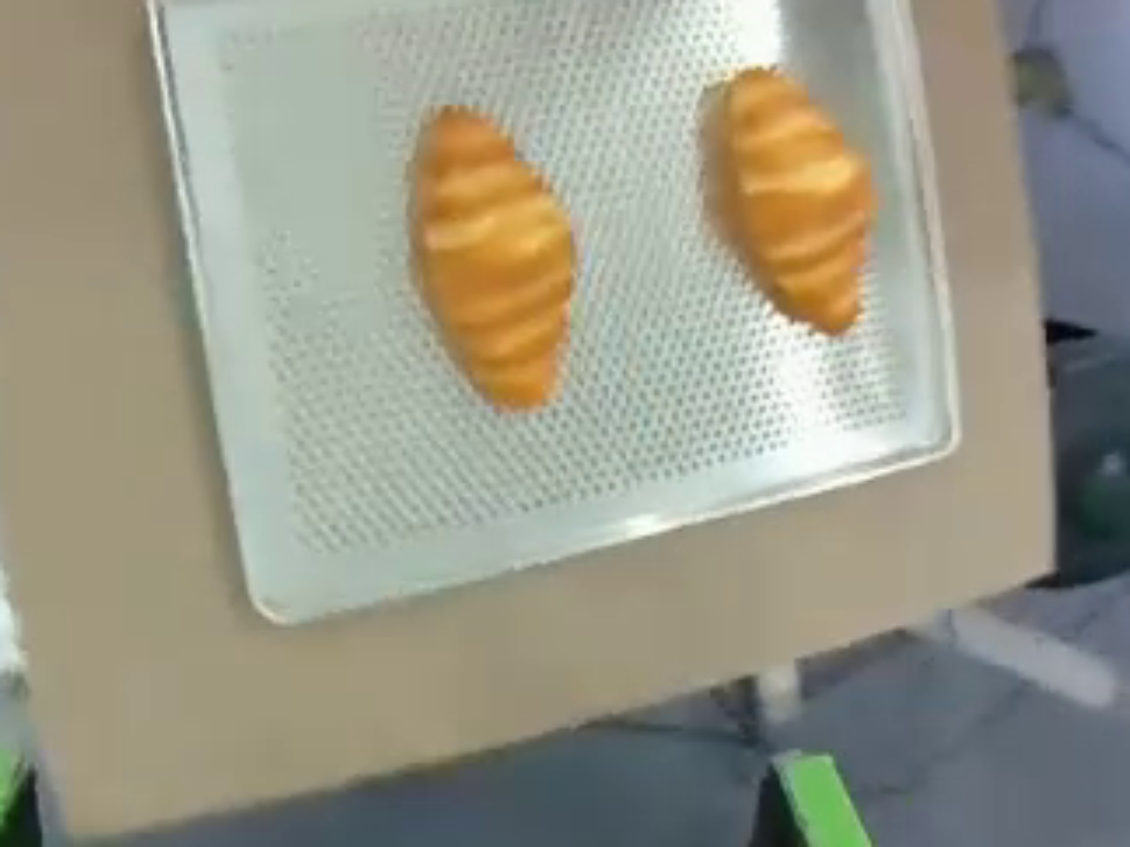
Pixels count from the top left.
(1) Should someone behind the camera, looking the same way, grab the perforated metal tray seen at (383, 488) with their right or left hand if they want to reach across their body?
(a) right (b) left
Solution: a
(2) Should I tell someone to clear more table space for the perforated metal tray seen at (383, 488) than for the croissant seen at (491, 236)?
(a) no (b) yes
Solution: b
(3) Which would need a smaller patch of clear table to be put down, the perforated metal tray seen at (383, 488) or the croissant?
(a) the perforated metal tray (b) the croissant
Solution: b
